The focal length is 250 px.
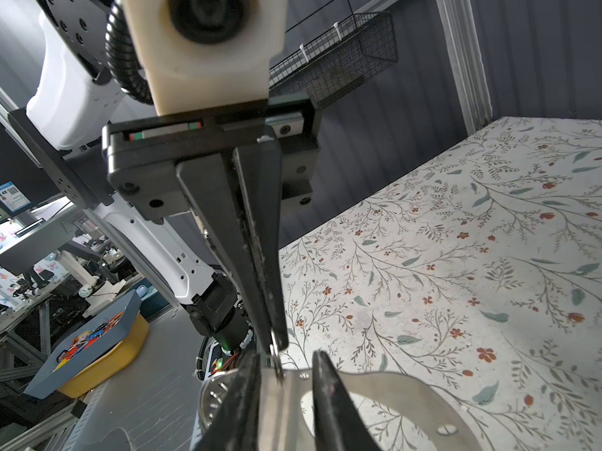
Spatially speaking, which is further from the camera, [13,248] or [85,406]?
[13,248]

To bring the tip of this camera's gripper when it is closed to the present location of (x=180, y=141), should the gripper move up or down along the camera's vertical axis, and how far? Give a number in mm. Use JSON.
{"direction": "up", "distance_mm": 82}

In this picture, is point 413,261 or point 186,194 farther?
point 413,261

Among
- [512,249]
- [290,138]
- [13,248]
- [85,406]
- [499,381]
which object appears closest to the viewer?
[290,138]

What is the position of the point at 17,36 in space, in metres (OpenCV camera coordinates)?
(-0.627, -0.392, 0.511)

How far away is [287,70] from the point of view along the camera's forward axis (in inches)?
23.74

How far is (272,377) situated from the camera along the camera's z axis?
9.5 cm

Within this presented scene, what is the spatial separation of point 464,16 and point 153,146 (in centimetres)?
82.5

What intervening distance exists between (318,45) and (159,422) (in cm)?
80.3

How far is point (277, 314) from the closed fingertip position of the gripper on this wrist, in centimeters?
1.7

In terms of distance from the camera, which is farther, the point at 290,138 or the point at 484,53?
the point at 484,53

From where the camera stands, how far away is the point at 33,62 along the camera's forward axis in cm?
53.2

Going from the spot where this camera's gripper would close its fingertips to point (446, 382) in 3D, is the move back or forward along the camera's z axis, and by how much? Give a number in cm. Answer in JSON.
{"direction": "forward", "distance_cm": 19.7}

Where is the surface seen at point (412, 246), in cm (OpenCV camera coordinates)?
(20.2, 3.6, 47.6)

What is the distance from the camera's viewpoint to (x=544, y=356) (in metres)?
0.270

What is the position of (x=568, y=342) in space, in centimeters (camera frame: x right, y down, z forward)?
(26.4, 10.9, 27.0)

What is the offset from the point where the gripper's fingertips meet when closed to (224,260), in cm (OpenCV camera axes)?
(-2.5, -3.5, 0.8)

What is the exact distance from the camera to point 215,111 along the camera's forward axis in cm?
11.5

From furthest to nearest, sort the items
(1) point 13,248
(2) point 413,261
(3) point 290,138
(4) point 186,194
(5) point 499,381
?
(1) point 13,248
(2) point 413,261
(5) point 499,381
(3) point 290,138
(4) point 186,194

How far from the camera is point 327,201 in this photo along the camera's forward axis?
30.25 inches

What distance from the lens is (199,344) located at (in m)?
0.568

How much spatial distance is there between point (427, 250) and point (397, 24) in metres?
0.541

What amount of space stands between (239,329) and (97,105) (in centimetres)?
38.7

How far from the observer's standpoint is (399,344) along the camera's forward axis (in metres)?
0.350

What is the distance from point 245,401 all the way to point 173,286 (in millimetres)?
391

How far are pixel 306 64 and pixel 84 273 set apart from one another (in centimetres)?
126.4

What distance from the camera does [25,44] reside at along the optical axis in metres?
0.519
